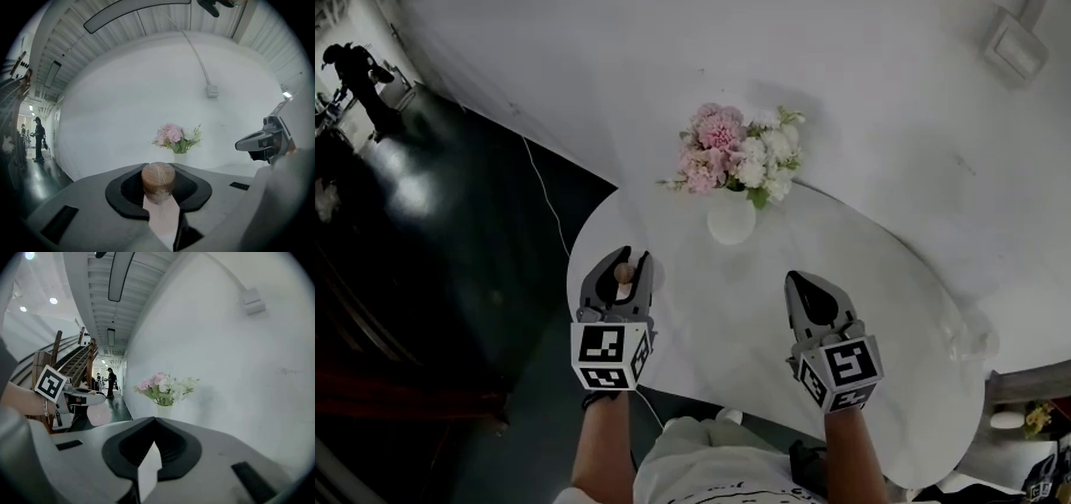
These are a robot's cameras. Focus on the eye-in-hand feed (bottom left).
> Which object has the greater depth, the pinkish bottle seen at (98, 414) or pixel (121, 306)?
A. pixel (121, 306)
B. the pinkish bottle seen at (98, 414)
A. pixel (121, 306)
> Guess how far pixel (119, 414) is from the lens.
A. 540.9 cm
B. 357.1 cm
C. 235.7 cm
C. 235.7 cm
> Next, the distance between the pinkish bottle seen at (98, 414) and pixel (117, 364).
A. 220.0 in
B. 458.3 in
A. 220.0 in
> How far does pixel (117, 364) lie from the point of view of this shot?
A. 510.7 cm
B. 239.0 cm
A. 510.7 cm
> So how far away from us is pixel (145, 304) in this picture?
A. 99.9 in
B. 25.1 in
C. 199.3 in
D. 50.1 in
D. 50.1 in
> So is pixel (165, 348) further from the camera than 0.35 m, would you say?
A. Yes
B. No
A. Yes
